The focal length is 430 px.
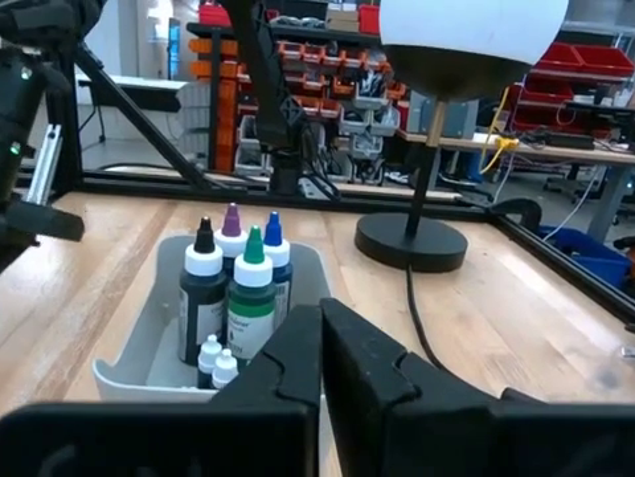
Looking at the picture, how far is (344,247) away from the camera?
1.965 ft

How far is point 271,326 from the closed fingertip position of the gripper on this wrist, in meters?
0.216

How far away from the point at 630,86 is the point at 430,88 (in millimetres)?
4170

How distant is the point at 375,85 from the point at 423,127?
0.348m

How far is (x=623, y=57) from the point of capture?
3721 mm

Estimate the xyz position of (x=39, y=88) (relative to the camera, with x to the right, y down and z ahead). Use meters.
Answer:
(-0.220, -0.119, 0.319)

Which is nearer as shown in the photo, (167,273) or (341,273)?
(167,273)

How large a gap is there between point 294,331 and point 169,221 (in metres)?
0.566

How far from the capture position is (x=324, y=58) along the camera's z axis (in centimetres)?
215.1

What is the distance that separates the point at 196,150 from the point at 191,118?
20.0 cm

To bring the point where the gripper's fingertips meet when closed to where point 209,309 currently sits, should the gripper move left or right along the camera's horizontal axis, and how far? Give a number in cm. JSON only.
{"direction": "left", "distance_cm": 8.2}

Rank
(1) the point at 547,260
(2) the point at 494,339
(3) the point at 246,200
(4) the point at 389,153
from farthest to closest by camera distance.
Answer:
(4) the point at 389,153
(3) the point at 246,200
(1) the point at 547,260
(2) the point at 494,339

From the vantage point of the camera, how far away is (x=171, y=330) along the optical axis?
1.173 ft

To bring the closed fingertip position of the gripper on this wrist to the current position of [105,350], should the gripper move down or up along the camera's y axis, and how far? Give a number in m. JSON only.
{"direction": "down", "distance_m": 0.073}

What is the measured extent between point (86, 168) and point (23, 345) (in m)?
0.485

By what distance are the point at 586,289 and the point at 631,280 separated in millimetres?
2457

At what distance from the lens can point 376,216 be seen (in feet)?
2.161

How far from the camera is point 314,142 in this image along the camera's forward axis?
0.716m

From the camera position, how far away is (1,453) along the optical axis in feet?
0.108

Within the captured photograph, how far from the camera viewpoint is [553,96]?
371.8cm

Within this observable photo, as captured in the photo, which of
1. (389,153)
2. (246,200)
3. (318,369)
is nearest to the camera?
(318,369)

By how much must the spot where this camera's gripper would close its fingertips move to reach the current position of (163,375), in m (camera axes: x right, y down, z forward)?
(-0.118, 0.085, 0.207)

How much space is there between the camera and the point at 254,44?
567 mm

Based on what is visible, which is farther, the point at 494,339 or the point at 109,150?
the point at 109,150

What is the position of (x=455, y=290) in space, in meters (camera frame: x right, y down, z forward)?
(0.161, 0.062, 0.523)

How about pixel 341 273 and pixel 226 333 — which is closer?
pixel 226 333

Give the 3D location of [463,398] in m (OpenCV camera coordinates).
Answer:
(0.019, 0.021, 0.059)
